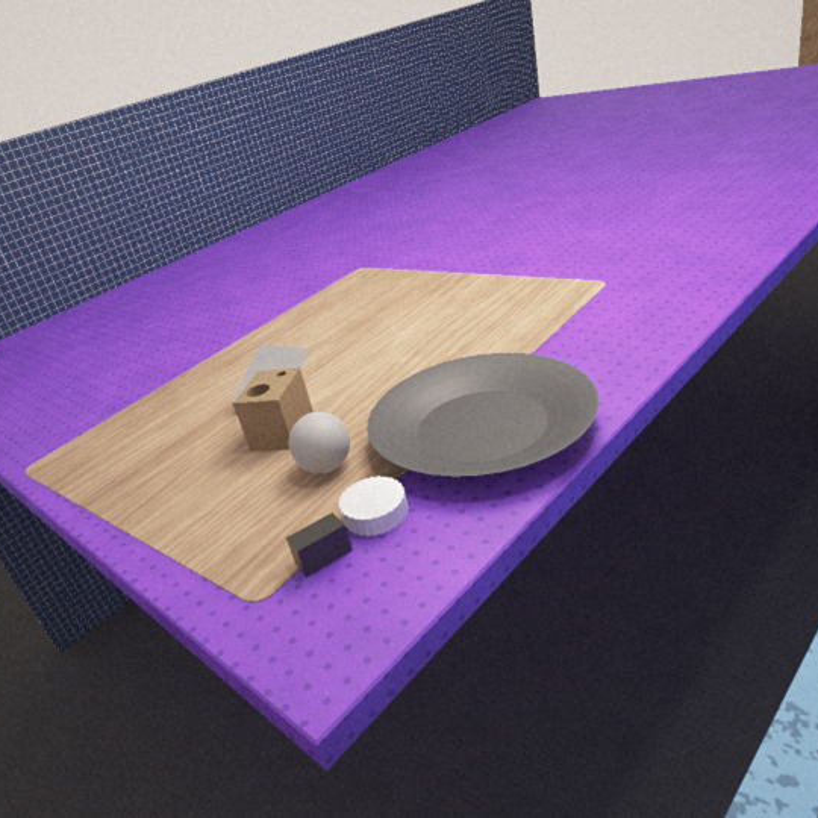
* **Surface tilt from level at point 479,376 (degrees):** 25
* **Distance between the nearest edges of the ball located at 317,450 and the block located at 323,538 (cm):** 8
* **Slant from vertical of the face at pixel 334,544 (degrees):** 0
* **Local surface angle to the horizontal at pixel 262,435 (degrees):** 90
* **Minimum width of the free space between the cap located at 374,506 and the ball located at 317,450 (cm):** 4
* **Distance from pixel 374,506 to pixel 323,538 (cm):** 5
